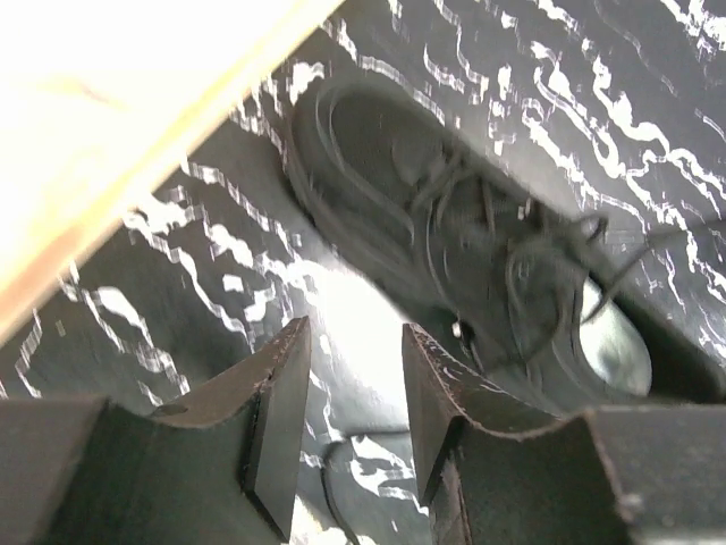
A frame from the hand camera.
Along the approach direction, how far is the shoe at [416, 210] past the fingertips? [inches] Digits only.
3.3

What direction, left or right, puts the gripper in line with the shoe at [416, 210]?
right

